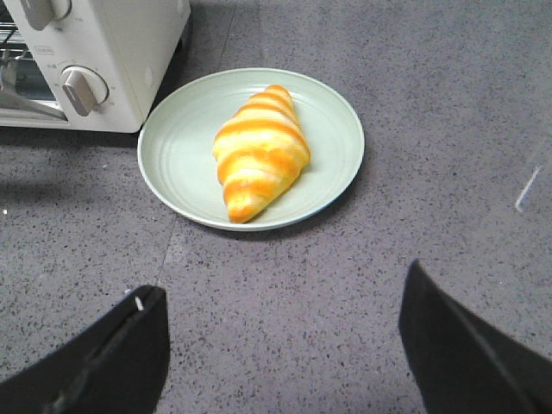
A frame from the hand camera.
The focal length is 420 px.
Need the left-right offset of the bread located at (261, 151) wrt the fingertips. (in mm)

left: 14 millimeters

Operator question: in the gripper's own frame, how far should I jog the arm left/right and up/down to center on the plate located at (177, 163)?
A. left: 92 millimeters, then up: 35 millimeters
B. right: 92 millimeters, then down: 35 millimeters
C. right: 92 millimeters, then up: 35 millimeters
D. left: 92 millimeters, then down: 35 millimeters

D

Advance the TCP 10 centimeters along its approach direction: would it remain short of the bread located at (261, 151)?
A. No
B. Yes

B

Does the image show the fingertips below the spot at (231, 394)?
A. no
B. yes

A

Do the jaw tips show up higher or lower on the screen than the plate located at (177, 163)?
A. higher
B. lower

B

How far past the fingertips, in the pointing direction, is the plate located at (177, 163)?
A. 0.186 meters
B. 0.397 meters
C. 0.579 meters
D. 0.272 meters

D

